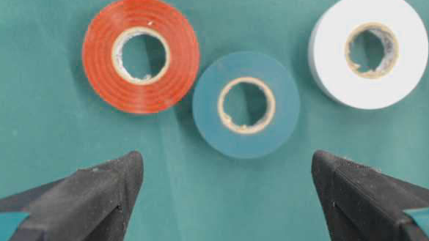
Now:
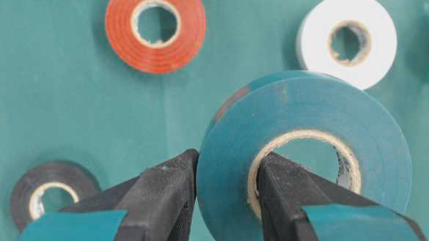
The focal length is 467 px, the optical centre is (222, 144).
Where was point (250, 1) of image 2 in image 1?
[248, 14]
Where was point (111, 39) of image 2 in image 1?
[92, 81]
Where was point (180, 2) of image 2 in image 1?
[166, 28]
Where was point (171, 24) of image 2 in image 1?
[159, 54]
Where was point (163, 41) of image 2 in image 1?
[153, 75]
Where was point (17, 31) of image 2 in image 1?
out of view
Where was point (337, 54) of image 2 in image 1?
[358, 65]
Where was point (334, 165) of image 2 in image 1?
hidden
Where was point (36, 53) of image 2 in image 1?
[11, 105]
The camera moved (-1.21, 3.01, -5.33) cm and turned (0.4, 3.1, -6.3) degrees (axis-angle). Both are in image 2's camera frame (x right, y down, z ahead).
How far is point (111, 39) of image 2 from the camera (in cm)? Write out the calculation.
In image 1: (92, 81)
Lens distortion: small
Without the rotation = (92, 81) rotated by (-0.4, -3.1, 6.3) degrees = (72, 68)
Disparity in x = 72 - 111 = -39 px
Pixels from centre = 72 - 222 = -150 px
Depth = (focal length * move right - pixels from centre * move ahead) / disparity = (467 * (-1.21) - (-150) * (-5.33)) / (-39) = (-565.07 - 799.5) / (-39) = -1364.57 / (-39) = 35.0 cm
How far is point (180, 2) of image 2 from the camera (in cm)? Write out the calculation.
In image 1: (166, 28)
Lens distortion: small
Without the rotation = (166, 28) rotated by (-0.4, -3.1, 6.3) degrees = (153, 24)
Disparity in x = 153 - 180 = -27 px
Pixels from centre = 153 - 222 = -69 px
Depth = (focal length * move right - pixels from centre * move ahead) / disparity = (467 * (-1.21) - (-69) * (-5.33)) / (-27) = (-565.07 - 367.77) / (-27) = -932.84 / (-27) = 34.5 cm
